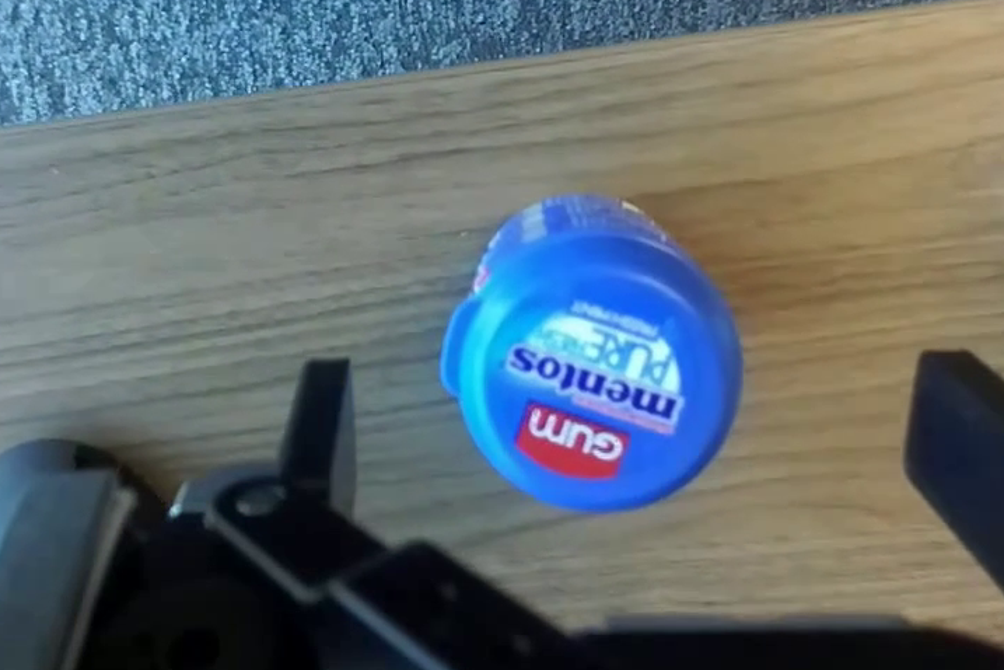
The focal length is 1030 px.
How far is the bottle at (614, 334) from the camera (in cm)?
19.4
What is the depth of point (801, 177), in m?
0.278
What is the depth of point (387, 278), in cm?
29.5
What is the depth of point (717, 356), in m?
0.188
